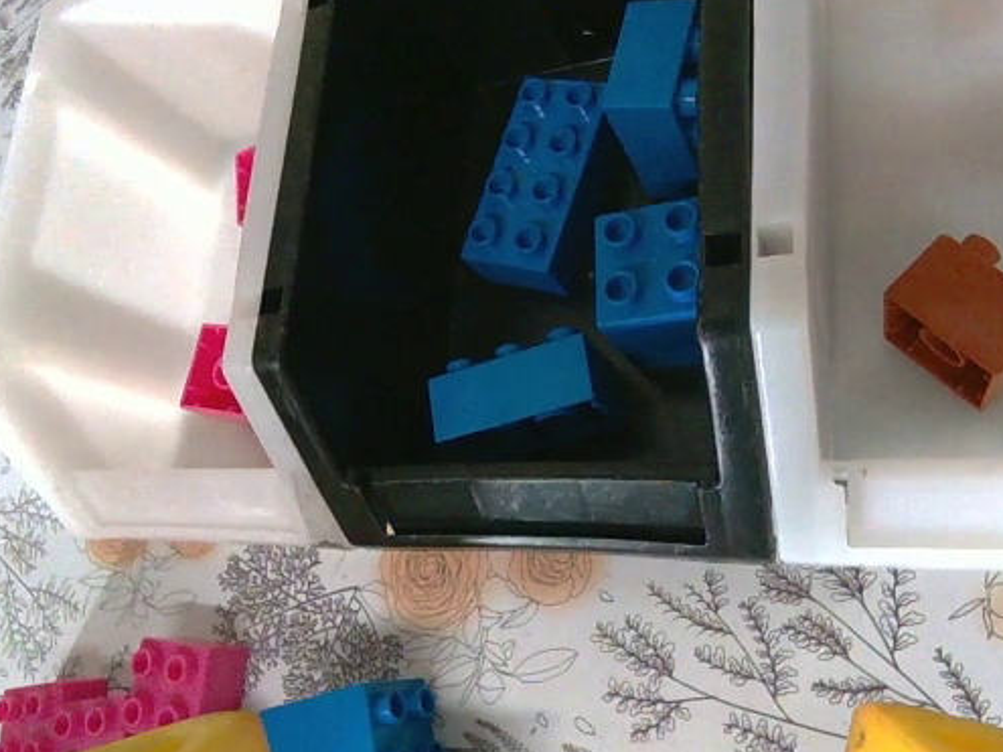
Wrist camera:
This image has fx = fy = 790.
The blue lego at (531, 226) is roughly 34 mm across.
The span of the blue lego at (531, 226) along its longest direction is 64 mm.
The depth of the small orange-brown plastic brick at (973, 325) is 174 mm.
